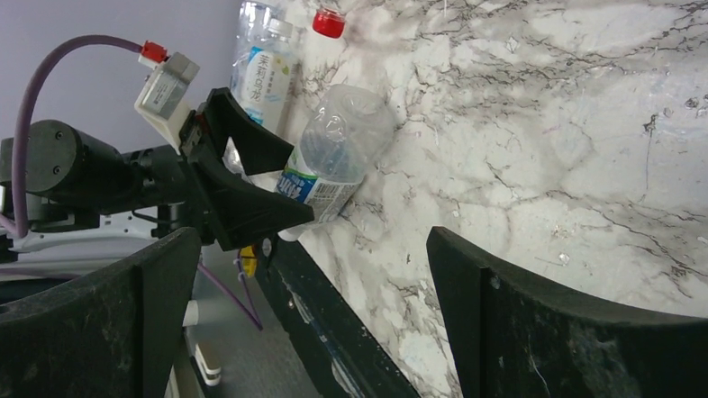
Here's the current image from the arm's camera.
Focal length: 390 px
After mirroring the image left-to-right, which would appear higher, the red cap seen at (327, 20) or the bottle seen at (346, 137)?
Answer:
The red cap.
Scanning this photo from top to bottom, which of the bottle seen at (346, 137) or the red cap seen at (327, 20) do you reach last?
Answer:
The bottle.
